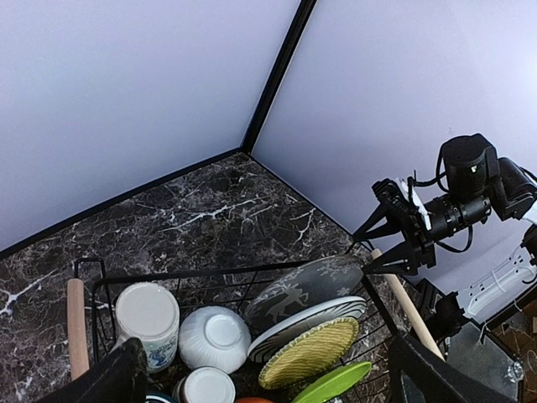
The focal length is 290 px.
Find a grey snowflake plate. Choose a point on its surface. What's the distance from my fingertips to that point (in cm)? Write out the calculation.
Where the fingertips would meet: at (268, 355), depth ≈ 9.2 cm
Grey snowflake plate: at (331, 277), depth ≈ 42.6 cm
Ahead = object depth - fingertip depth = 42.6 - 9.2 = 33.4 cm
Right of the fingertips ≈ 10.5 cm
Down from the fingertips ≈ 6.1 cm
Straight-line distance = sqrt(ahead^2 + right^2 + down^2) = sqrt(33.4^2 + 10.5^2 + 6.1^2) = 35.5 cm
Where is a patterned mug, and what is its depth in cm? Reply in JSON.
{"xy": [146, 306], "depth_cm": 29.4}
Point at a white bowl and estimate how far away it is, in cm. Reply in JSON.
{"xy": [215, 339], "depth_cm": 36.9}
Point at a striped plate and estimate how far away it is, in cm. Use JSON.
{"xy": [346, 306], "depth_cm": 38.0}
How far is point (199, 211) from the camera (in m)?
0.661
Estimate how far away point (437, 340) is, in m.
0.540
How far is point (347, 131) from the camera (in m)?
0.765
